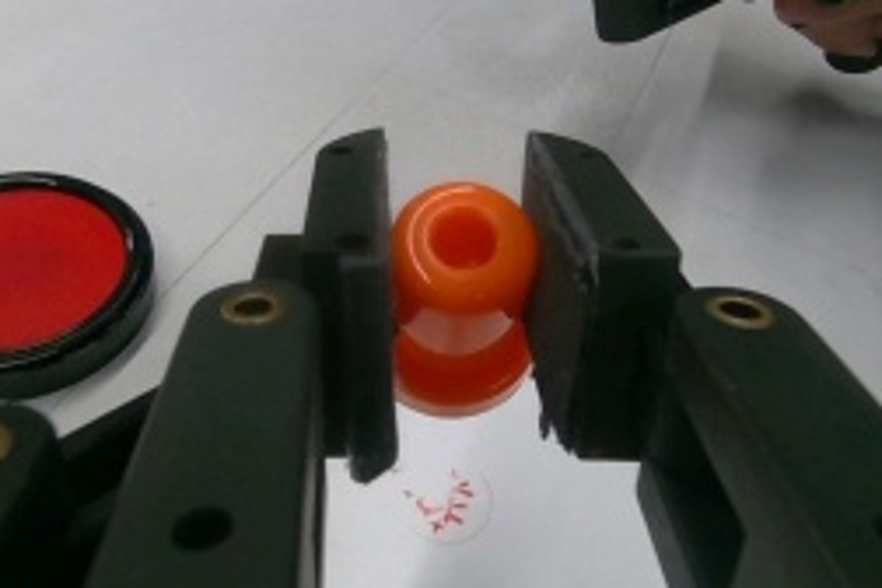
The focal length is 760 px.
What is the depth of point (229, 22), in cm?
30.5
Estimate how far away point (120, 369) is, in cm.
19.2
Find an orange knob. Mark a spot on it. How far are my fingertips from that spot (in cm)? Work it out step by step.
Where the fingertips would meet: pixel (436, 236), depth ≈ 10.8 cm
Orange knob: pixel (460, 229), depth ≈ 9.4 cm
Forward = object depth - fingertip depth = 9.4 - 10.8 = -1.4 cm
Right of the fingertips ≈ 0.2 cm
Down from the fingertips ≈ 0.0 cm
Distance = sqrt(forward^2 + right^2 + down^2) = sqrt((-1.4)^2 + 0.2^2 + 0.0^2) = 1.4 cm
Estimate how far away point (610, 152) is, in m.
0.285
